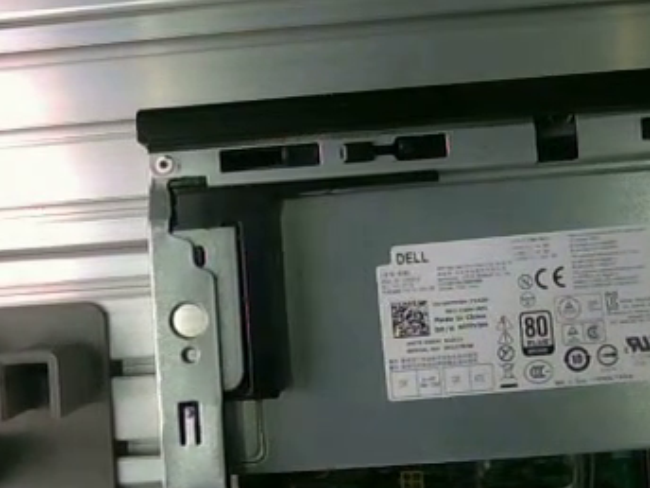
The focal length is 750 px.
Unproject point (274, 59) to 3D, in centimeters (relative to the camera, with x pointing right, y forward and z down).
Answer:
(-2.5, 37.1, -9.2)

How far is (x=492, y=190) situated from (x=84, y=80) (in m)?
0.244

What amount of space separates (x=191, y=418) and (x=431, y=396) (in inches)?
2.59

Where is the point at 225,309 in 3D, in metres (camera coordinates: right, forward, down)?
(-0.026, 0.196, 0.017)

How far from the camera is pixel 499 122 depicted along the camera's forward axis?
199mm

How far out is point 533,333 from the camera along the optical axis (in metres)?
0.208

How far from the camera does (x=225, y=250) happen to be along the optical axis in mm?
196

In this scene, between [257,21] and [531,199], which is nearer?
[531,199]

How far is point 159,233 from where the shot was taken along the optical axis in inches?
7.67

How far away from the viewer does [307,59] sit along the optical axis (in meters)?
0.371

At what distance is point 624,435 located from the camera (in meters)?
0.208

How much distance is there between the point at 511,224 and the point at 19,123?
26.8 centimetres

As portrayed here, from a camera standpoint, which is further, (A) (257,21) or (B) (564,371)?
(A) (257,21)

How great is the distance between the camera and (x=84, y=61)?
0.371 m

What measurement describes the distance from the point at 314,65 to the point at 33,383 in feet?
0.669

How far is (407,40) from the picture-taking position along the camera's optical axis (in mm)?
371

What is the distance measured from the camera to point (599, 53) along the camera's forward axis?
0.370 m

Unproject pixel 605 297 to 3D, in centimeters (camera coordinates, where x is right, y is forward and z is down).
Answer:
(7.7, 20.8, 1.5)

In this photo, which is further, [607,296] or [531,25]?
[531,25]

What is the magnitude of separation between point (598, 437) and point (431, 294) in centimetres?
6.0

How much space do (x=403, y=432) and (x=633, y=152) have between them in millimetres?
97
